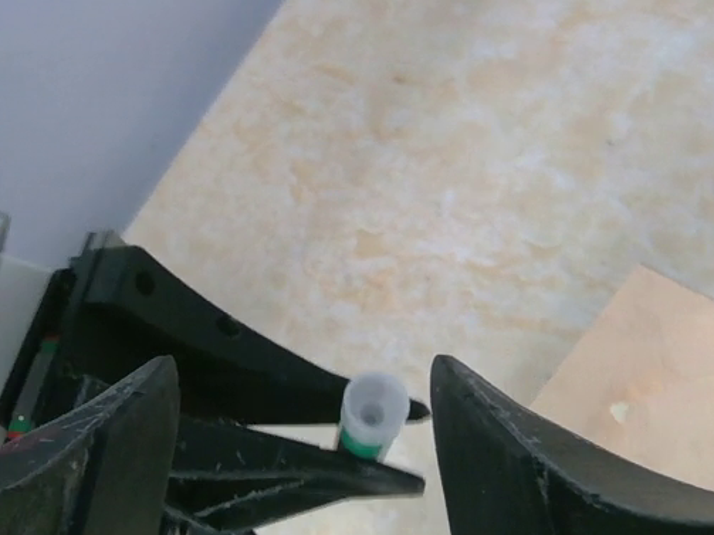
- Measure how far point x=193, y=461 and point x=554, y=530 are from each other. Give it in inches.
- Somewhere around 5.0 inches.
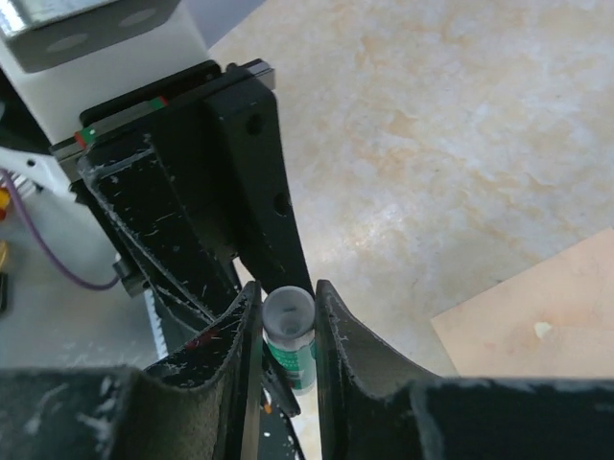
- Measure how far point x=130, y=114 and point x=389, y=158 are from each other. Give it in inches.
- Somewhere around 13.5 inches.
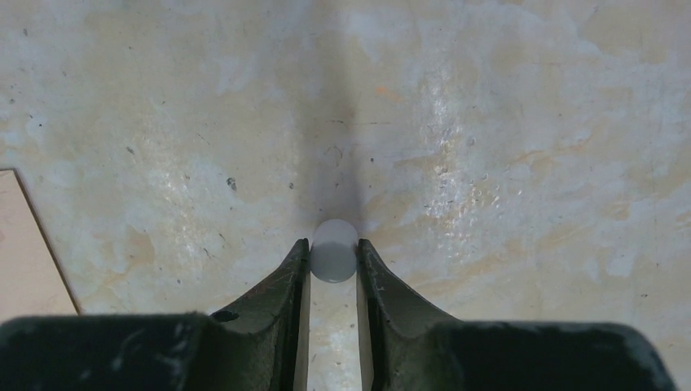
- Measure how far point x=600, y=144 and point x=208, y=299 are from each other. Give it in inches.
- Somewhere around 7.4 inches.
